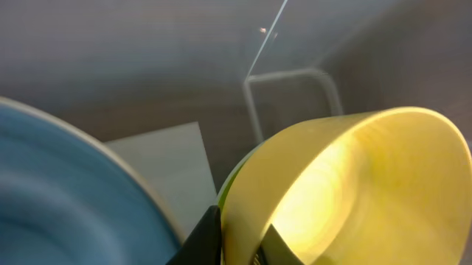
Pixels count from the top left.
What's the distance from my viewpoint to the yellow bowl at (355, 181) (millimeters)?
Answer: 135
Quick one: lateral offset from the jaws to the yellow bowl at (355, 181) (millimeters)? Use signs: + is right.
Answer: 67
